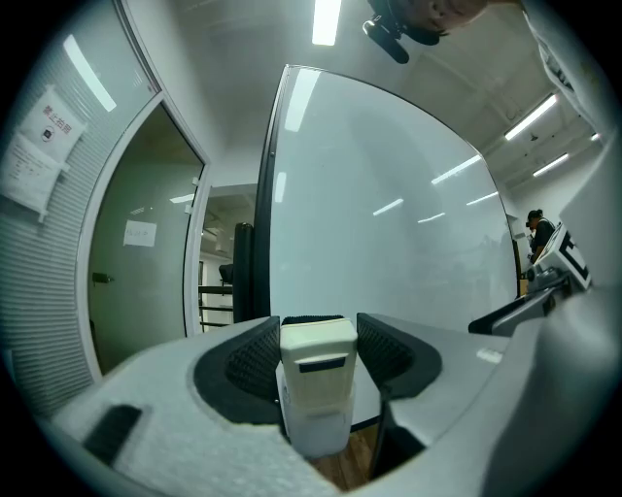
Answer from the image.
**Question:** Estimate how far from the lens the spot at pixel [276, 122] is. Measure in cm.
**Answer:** It's roughly 20.7 cm from the lens.

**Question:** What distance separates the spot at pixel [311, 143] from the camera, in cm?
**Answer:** Roughly 21.2 cm.

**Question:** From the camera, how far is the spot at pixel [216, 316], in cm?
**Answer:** That's 167.4 cm.

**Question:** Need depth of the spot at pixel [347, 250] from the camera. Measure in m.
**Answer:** The camera is 0.187 m from the spot at pixel [347, 250].

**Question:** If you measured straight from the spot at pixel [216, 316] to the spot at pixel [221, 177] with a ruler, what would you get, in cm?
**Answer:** approx 180.7 cm

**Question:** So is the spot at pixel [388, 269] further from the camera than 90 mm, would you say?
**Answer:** yes

